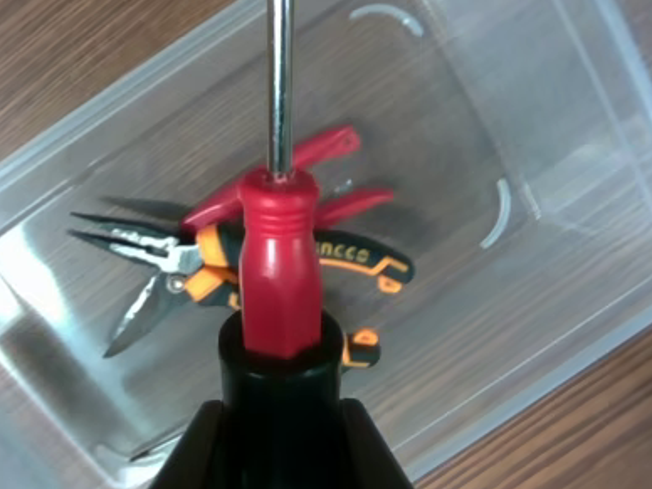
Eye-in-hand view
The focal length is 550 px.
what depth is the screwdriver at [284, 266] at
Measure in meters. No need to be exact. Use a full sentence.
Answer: From the viewpoint of this photo, the screwdriver at [284, 266] is 0.08 meters away.
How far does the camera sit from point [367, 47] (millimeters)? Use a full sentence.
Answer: The estimated depth of point [367, 47] from the camera is 275 millimeters.
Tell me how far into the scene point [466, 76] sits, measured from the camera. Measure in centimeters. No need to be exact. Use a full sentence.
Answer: The range from the camera to point [466, 76] is 29 centimeters.
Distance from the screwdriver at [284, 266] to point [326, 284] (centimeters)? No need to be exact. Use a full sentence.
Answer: The direct distance between point [326, 284] and the screwdriver at [284, 266] works out to 22 centimeters.
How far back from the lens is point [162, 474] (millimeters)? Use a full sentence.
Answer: Point [162, 474] appears at a camera distance of 66 millimeters.
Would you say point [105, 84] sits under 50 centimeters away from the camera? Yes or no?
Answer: Yes.
